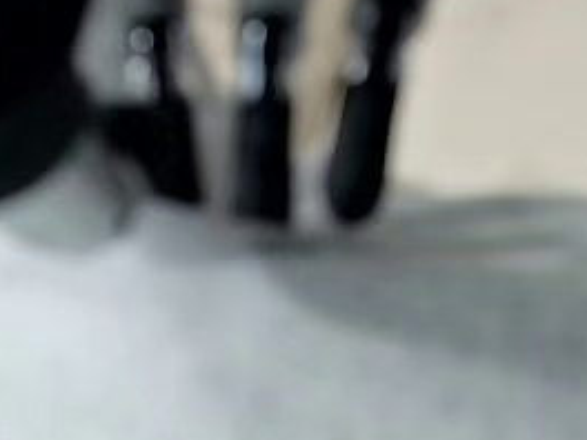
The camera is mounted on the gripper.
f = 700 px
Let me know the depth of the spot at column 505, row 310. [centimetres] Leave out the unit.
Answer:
11.3
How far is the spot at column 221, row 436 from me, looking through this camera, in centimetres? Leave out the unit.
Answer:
11.0
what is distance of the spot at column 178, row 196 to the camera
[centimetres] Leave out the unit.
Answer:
11.0
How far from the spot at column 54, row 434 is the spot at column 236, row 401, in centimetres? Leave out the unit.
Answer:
3.0
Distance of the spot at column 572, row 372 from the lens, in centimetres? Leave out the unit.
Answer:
11.3
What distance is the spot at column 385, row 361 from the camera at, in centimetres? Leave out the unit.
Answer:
11.2
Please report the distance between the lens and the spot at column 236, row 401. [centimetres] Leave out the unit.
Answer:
11.1
